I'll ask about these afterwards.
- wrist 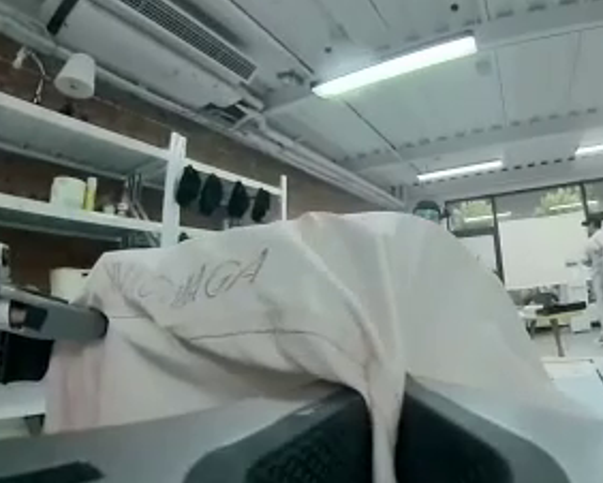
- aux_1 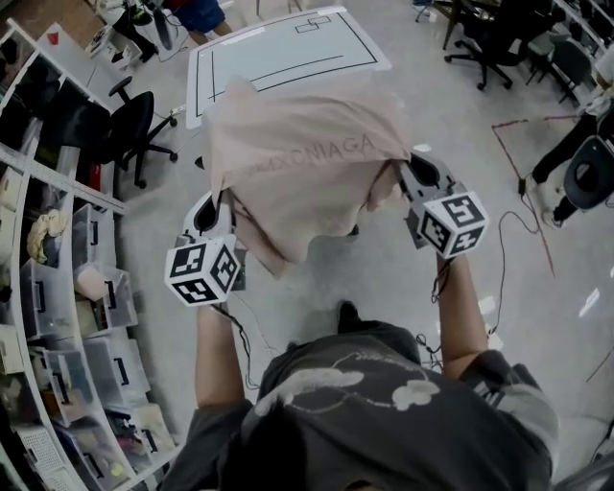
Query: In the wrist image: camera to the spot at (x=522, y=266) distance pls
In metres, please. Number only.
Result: 4.12
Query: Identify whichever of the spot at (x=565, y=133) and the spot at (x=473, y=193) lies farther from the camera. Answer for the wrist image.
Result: spot at (x=473, y=193)
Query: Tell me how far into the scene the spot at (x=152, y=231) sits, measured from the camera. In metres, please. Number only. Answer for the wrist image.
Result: 1.89
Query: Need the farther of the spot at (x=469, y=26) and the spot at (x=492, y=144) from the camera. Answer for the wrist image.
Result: spot at (x=492, y=144)
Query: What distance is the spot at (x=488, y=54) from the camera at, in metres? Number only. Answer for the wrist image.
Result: 2.10
